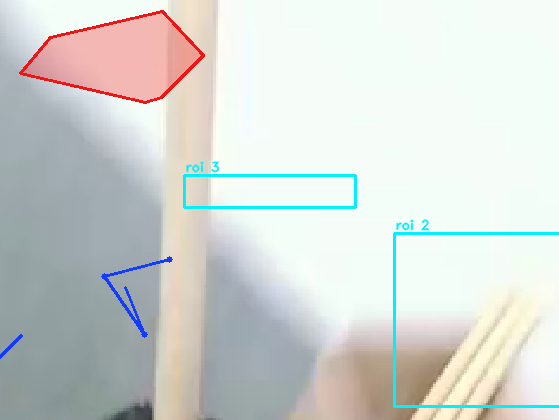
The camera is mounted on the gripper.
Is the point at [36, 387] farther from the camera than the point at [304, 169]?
No
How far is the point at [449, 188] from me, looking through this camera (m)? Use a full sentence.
The point at [449, 188] has a depth from the camera of 0.482 metres.
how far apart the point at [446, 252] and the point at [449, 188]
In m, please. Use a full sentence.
The point at [449, 188] lies at a distance from the point at [446, 252] of about 0.035 metres.
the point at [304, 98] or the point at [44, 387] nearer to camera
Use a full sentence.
Looking at the point at [304, 98] and the point at [44, 387], what sits nearer the lens is the point at [44, 387].
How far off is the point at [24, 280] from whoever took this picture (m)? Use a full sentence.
The distance between the camera and the point at [24, 280] comes out to 0.441 metres.
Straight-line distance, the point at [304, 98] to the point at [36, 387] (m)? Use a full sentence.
The 3D distance between the point at [304, 98] and the point at [36, 387] comes to 0.231 metres.
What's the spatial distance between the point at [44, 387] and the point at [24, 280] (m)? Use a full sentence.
Measured point to point, the point at [44, 387] and the point at [24, 280] are 0.068 metres apart.
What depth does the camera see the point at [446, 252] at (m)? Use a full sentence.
The point at [446, 252] is at a depth of 0.487 metres.
